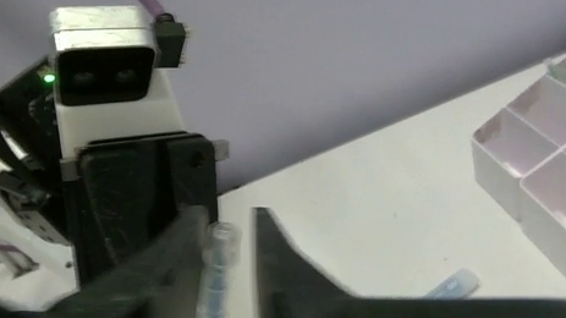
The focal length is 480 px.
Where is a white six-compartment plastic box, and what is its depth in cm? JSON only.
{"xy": [549, 158], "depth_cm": 48.8}
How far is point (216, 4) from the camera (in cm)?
63.9
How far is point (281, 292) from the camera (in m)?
0.081
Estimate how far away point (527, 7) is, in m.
0.746
